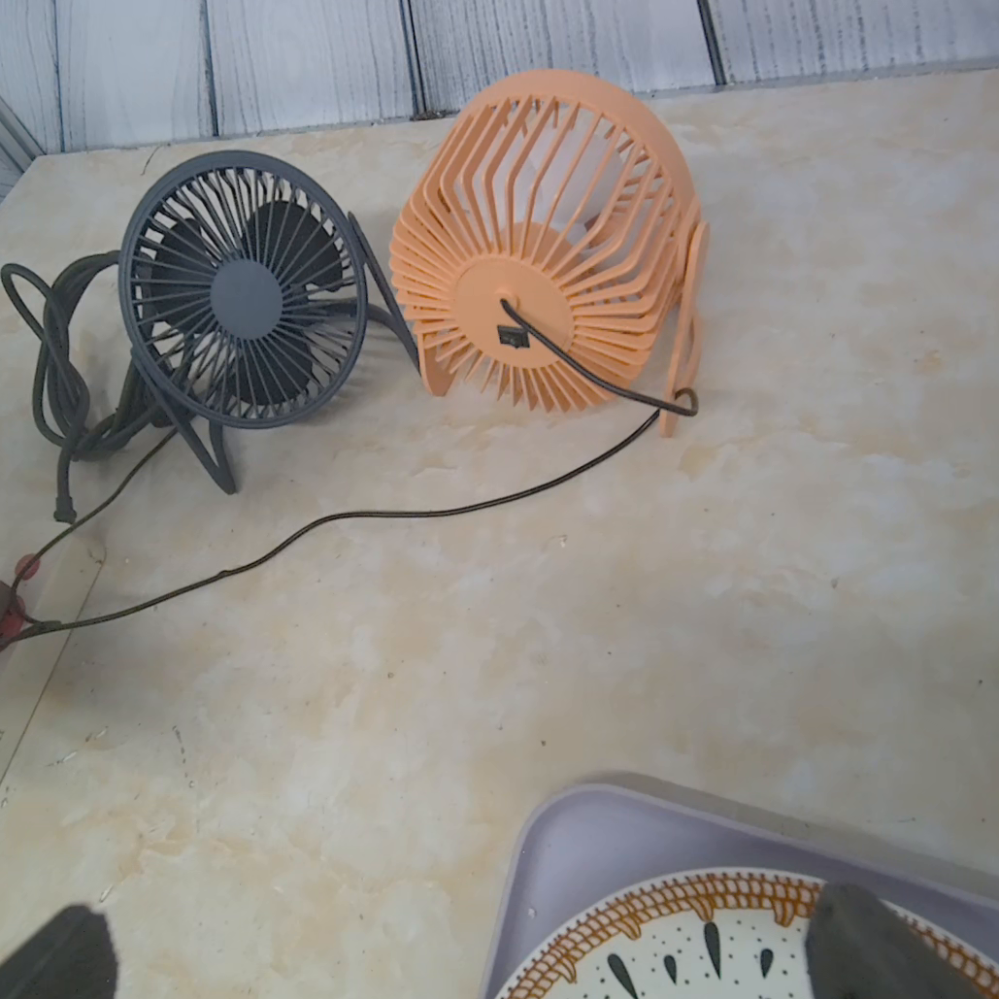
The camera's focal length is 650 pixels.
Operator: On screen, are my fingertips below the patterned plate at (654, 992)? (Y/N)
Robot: N
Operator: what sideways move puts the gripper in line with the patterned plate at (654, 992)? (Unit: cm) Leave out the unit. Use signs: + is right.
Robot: +7.3
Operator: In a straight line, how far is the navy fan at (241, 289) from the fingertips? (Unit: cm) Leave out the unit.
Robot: 32.7
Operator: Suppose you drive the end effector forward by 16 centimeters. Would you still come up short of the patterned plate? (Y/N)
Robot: N
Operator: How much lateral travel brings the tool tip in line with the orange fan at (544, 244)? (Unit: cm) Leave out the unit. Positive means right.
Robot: +4.9
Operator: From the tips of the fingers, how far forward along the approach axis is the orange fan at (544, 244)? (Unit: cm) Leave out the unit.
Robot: 25.3
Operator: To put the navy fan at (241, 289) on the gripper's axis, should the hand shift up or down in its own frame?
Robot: up
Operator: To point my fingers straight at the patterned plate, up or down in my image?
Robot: down
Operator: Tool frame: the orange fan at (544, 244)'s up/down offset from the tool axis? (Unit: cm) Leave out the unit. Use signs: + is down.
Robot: -6.9
